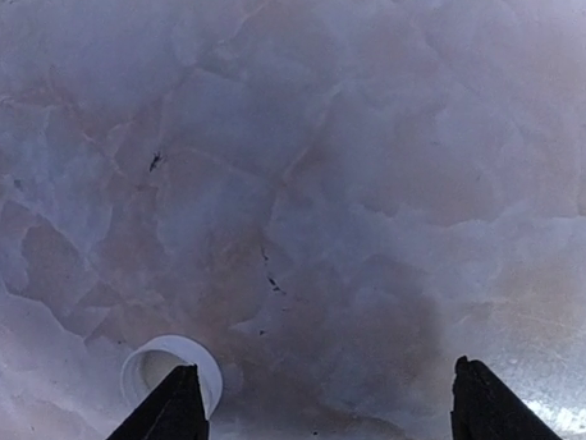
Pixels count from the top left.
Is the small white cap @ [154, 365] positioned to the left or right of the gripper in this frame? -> left
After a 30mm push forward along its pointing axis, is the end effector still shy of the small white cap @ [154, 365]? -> no
